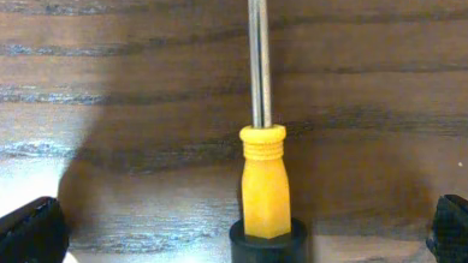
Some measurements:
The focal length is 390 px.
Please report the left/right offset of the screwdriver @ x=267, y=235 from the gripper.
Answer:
0.6 cm right.
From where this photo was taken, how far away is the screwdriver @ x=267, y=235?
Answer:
8.7 cm.
